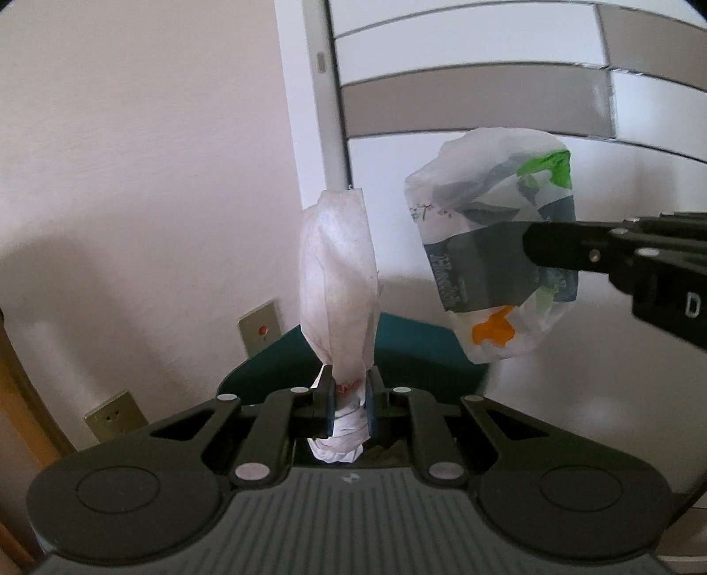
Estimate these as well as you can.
Question: Which is the far one, pixel 337,29 or pixel 146,274? Reply in plain English.
Answer: Pixel 337,29 is more distant.

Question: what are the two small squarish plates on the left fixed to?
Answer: they're on the plain pale wall.

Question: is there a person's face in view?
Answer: no, there isn't

Question: Which one is more in the foreground, pixel 161,340 or the spot near 407,354? Reply in plain English.
Answer: The spot near 407,354 is in front.

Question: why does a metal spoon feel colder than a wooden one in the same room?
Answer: metal conducts heat away from your hand faster than wood does.

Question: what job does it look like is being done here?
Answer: it looks like light, crumpled bits of rubbish are being picked up, maybe to throw away.

Question: The pale wall near 154,155 or the twisted white tissue near 337,283, which one's closer? Reply in plain English.
Answer: The closer one is the twisted white tissue.

Question: In this picture, how far from the camera is pixel 281,241? Measure in centimeters. Reply in plain English.
Answer: The depth is 57.8 cm.

